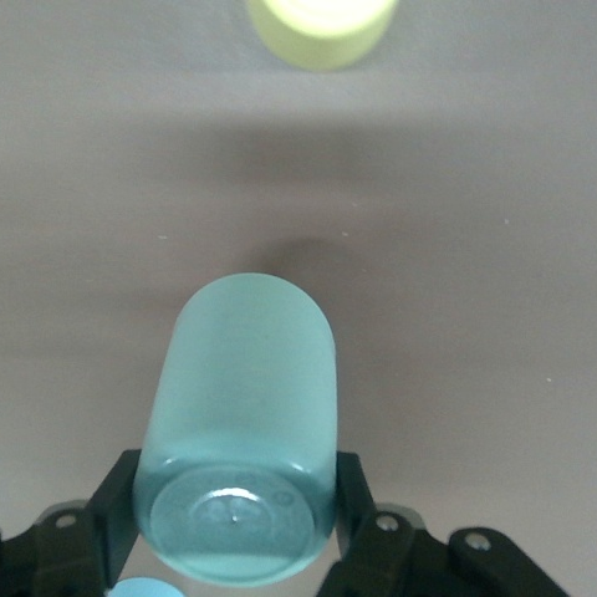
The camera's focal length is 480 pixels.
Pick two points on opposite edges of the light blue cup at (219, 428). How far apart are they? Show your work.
Real size ≈ 5.6 cm
Endpoints: (148, 426), (335, 433)
Size in pixels = √((335 - 148)² + (433 - 426)²) = 187 px
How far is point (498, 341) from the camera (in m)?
0.311
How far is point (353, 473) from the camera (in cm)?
13.9
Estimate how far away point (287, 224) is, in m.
0.286
